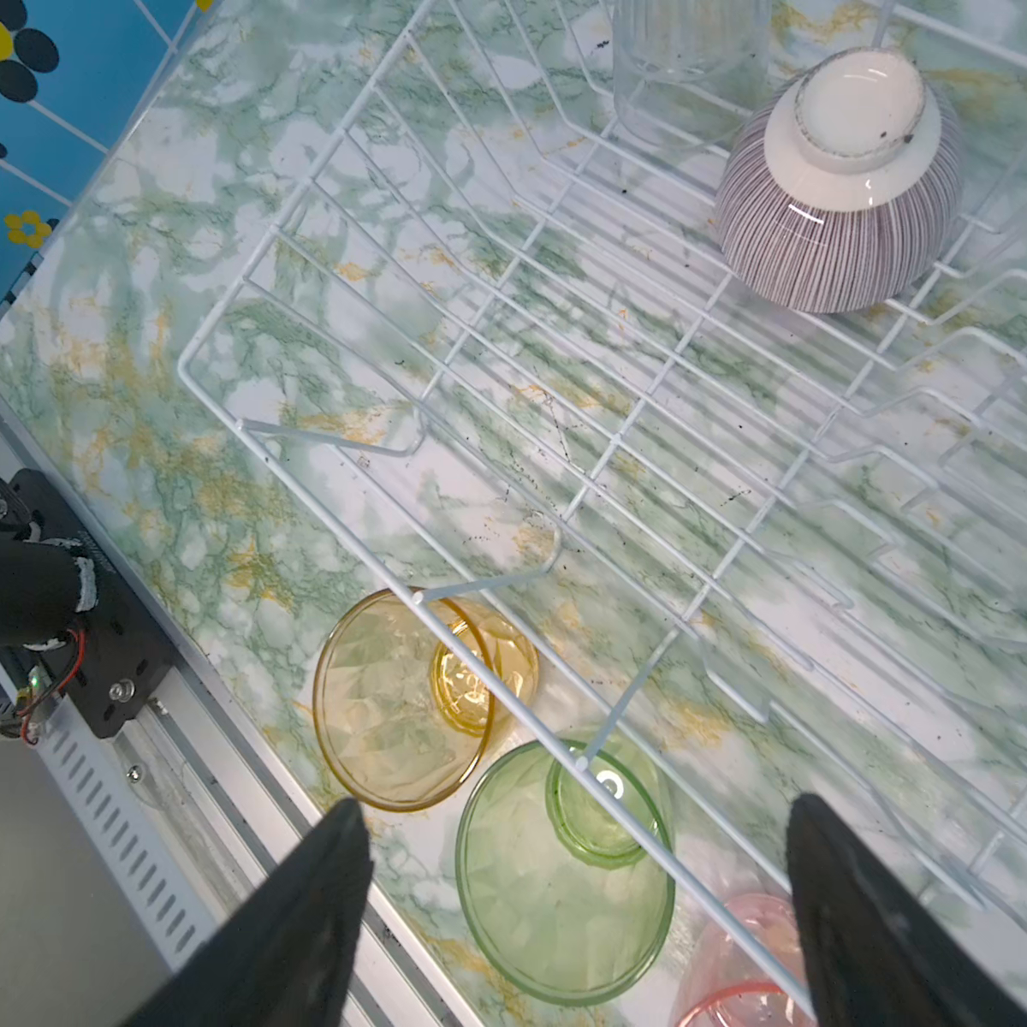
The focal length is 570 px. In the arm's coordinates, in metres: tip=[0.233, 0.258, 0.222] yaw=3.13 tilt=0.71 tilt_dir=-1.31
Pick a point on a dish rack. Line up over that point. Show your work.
Dish rack: at (1022, 454)
Where the gripper would land: (663, 690)
Error right in the picture ≈ 0.173 m
Error up in the picture ≈ 0.105 m
Picture right, in the arm's axes = (cos(yaw), sin(yaw)) = (cos(3.13), sin(3.13)) = (-1.000, 0.012)
Picture up, in the arm's axes = (-sin(yaw), cos(yaw)) = (-0.012, -1.000)
Move = error right × picture right + error up × picture up = 0.173 × (-1.000, 0.012) + 0.105 × (-0.012, -1.000) = (-0.174, -0.103) m
New position = tip + move = (0.233, 0.258) + (-0.174, -0.103) = (0.059, 0.155) m
Distance to move = √((-0.174)² + (-0.103)²) = 0.202 m
Lined up before moving (within 0.02 m)? 0.202 ≥ 0.02, so no
